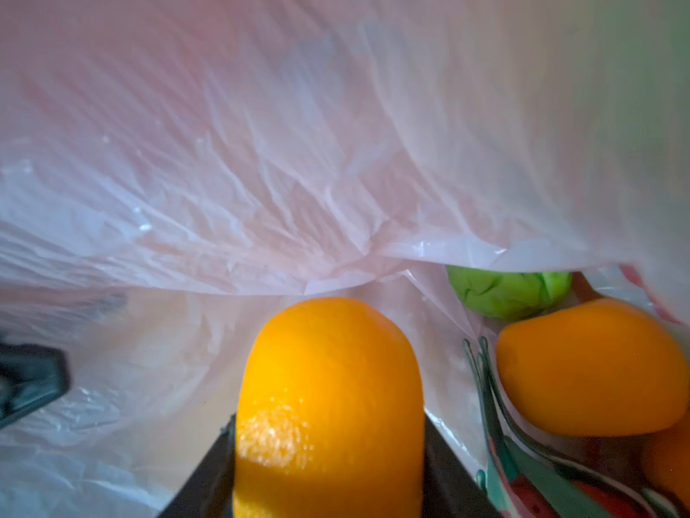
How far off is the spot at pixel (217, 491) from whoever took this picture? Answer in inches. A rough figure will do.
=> 3 inches
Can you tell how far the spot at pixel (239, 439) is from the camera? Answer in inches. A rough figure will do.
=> 3 inches
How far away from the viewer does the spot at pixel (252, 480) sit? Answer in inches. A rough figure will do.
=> 3 inches
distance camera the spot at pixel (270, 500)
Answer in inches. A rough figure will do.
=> 3 inches
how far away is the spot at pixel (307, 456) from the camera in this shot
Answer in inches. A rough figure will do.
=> 3 inches
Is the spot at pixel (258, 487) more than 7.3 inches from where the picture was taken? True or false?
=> false
